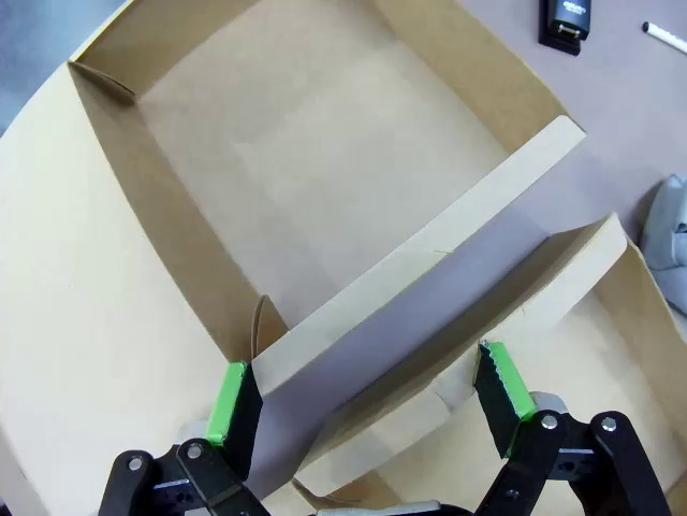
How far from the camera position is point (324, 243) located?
0.794ft

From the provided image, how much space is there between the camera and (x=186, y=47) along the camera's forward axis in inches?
10.11

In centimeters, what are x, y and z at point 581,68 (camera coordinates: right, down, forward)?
(17.9, -14.7, 23.0)

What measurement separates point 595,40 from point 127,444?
1.356ft

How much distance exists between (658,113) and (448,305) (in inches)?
9.31

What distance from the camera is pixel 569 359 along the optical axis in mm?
219

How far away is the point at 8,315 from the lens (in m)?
0.169

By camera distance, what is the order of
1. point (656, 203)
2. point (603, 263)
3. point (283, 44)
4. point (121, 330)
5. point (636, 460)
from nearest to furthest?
point (636, 460), point (603, 263), point (121, 330), point (656, 203), point (283, 44)

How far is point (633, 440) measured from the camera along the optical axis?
0.244 ft

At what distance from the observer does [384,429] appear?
146mm

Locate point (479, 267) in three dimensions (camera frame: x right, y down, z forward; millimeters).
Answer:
(84, 2, 232)

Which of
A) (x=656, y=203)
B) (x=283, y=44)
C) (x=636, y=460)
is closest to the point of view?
(x=636, y=460)

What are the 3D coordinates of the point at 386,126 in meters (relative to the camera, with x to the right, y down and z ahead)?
(0.028, -0.089, 0.241)

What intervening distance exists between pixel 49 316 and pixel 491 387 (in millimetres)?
213

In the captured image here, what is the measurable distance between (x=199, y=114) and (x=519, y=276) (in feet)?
0.786

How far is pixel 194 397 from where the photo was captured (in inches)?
6.15

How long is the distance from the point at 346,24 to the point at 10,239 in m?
0.271

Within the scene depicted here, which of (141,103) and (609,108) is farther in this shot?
(141,103)

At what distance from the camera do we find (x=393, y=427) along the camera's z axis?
14.5 centimetres

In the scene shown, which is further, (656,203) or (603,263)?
(656,203)

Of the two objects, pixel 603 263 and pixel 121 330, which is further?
pixel 121 330

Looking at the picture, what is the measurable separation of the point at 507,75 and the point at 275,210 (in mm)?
161

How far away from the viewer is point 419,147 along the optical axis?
0.238 meters
